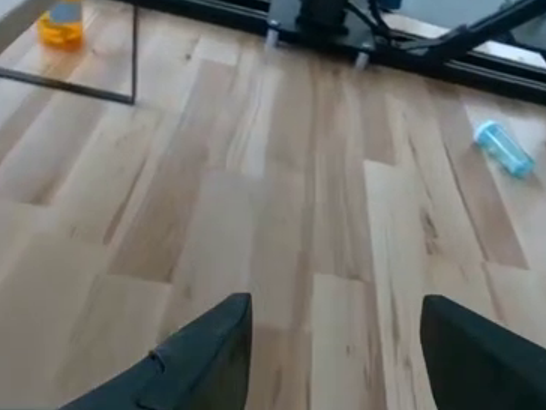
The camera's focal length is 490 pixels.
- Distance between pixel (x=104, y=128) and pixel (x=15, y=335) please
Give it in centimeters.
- 19.0 cm
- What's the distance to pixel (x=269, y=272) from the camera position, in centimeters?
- 31.9 cm
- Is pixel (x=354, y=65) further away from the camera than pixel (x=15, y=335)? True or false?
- true
